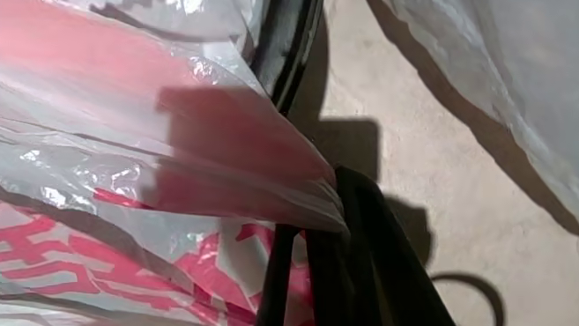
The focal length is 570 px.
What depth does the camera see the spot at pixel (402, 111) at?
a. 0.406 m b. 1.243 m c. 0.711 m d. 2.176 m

a

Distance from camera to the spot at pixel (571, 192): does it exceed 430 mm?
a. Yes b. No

b

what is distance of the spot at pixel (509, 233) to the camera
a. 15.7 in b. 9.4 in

a

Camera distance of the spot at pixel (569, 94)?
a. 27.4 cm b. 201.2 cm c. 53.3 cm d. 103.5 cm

a

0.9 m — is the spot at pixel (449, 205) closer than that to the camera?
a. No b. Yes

b

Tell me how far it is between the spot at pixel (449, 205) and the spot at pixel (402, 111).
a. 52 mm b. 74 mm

b

